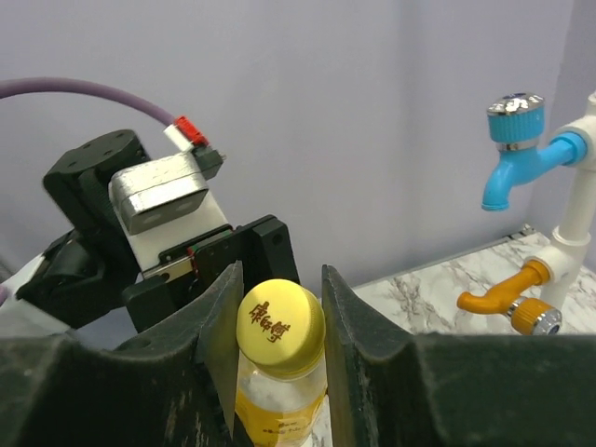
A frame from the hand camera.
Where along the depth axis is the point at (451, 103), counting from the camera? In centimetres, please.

It's about 63.9 cm away.

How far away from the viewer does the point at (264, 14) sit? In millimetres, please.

About 492 mm from the camera.

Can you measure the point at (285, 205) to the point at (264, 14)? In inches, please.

I get 12.2 in.

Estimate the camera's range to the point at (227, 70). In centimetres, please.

It's about 52.2 cm away.

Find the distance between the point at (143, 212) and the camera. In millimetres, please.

173 mm from the camera.

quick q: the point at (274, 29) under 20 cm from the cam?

no

